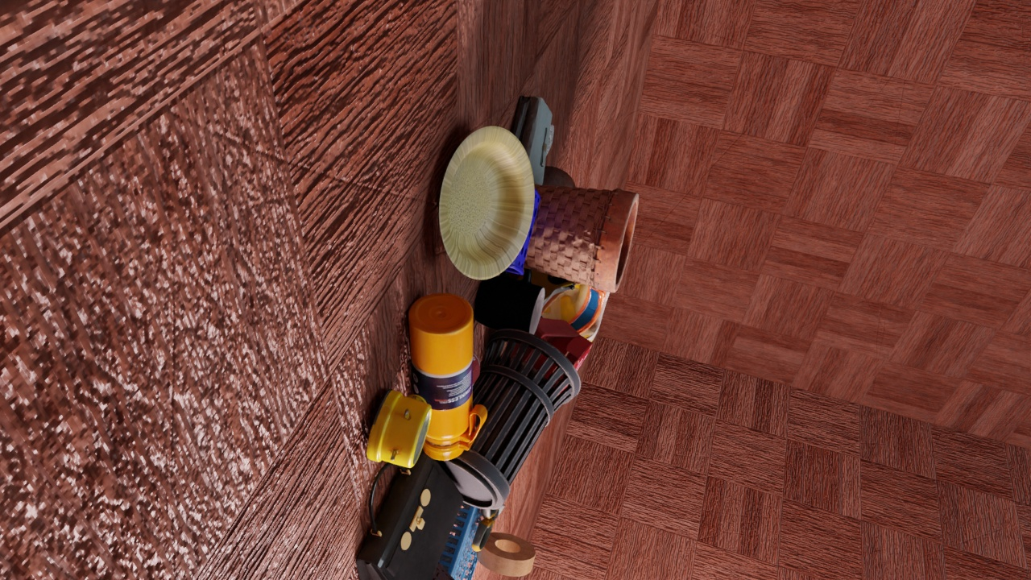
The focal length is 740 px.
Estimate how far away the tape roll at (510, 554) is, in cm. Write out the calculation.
Edge pixels: (478, 553), (535, 553)
Actual span across the line of sight: about 9.4 cm
Apparent span = 535 - 478 = 57 px
Depth = focal length * actual span / apparent span = 740 * 9.4 / 57 = 122.0 cm
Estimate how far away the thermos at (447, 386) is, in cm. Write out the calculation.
Edge pixels: (436, 293), (459, 456)
Actual span across the line of sight: about 20.6 cm
Apparent span = sqrt((459 - 436)^2 + (456 - 293)^2) = 165 px
Depth = focal length * actual span / apparent span = 740 * 20.6 / 165 = 92.4 cm
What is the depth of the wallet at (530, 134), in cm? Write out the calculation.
Edge pixels: (550, 110), (535, 183)
Actual span across the line of sight: about 11.6 cm
Apparent span = sqrt((550 - 535)^2 + (183 - 110)^2) = 75 px
Depth = focal length * actual span / apparent span = 740 * 11.6 / 75 = 114.5 cm
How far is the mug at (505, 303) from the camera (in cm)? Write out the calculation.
Edge pixels: (473, 303), (543, 303)
Actual span across the line of sight: about 11.2 cm
Apparent span = 543 - 473 = 70 px
Depth = focal length * actual span / apparent span = 740 * 11.2 / 70 = 118.4 cm
